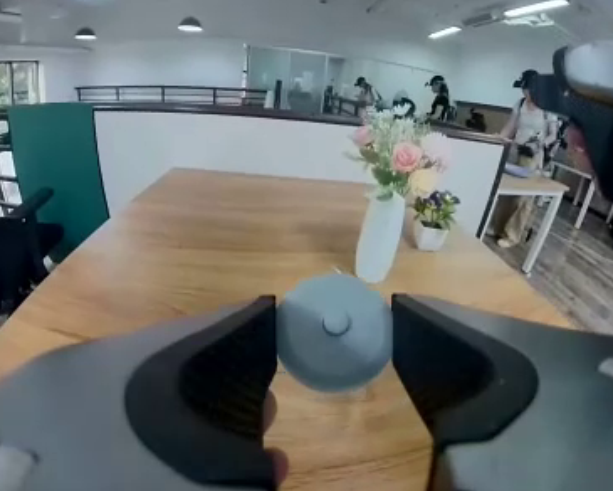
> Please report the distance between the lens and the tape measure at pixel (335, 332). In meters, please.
It's 0.101 m away.
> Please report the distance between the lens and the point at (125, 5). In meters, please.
It's 3.140 m away.
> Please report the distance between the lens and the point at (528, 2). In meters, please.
It's 1.865 m away.
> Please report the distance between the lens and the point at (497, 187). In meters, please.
It's 1.104 m away.
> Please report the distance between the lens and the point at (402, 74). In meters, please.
It's 4.627 m away.
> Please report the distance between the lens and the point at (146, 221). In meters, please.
It's 0.572 m away.
